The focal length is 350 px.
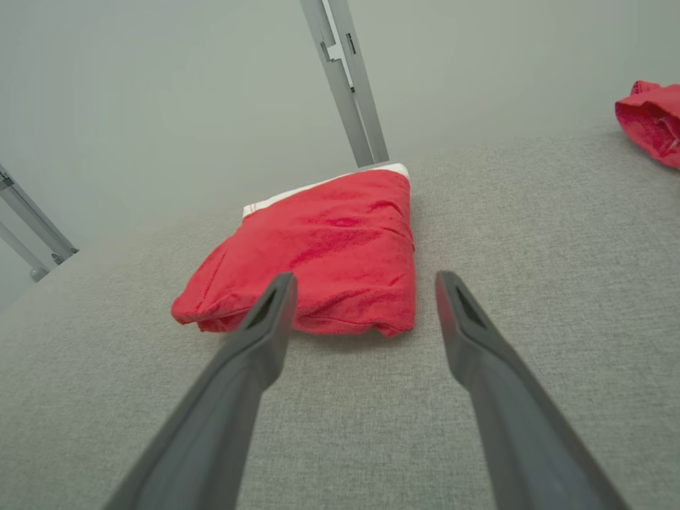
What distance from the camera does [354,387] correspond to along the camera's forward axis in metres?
0.20

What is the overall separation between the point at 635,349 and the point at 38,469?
382 millimetres

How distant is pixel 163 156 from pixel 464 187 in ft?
2.69

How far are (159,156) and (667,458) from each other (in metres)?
1.01

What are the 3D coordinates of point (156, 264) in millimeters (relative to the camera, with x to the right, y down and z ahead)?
(-215, 11, 417)

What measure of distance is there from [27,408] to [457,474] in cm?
35.2

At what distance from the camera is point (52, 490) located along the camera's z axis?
0.23 metres

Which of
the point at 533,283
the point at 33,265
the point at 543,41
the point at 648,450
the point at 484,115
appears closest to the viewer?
the point at 648,450

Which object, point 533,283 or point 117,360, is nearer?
point 533,283

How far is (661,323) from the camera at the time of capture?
165 millimetres

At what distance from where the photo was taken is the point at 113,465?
0.22m

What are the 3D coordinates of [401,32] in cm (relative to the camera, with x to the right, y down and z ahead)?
(11.0, -39.9, 61.4)

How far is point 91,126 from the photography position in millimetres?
872

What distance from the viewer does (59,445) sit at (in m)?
0.25

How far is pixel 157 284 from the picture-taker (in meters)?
0.37

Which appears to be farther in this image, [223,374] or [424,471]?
[424,471]

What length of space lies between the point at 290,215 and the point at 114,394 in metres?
0.19

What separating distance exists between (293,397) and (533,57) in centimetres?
68.8

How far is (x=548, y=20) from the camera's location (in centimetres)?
55.7

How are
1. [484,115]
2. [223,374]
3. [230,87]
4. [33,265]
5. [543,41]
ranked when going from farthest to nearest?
[33,265] > [230,87] > [484,115] > [543,41] > [223,374]

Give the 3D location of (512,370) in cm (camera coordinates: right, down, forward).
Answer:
(3.7, 2.5, 7.3)

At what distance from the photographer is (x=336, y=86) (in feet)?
2.31

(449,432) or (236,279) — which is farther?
(236,279)
